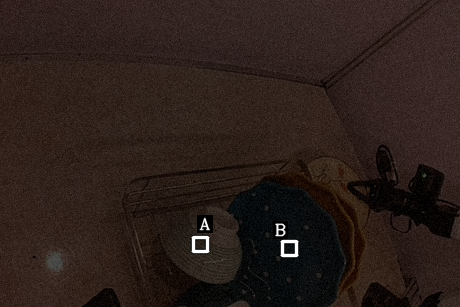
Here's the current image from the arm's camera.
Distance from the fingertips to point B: 272 mm.
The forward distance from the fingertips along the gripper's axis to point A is 172 mm.
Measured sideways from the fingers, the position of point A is 41 mm left.
